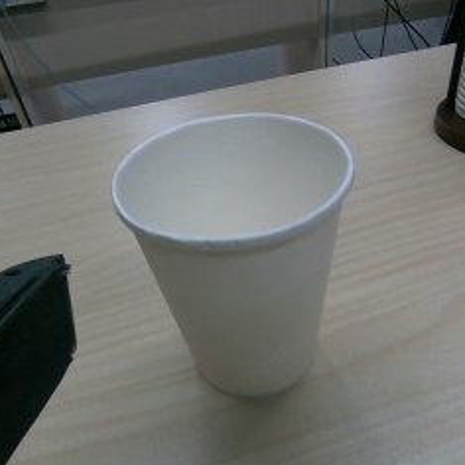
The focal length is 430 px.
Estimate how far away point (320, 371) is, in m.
0.173
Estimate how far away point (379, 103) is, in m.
0.377
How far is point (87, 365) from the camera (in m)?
0.184
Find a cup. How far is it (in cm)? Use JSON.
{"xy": [239, 266], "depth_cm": 11.1}
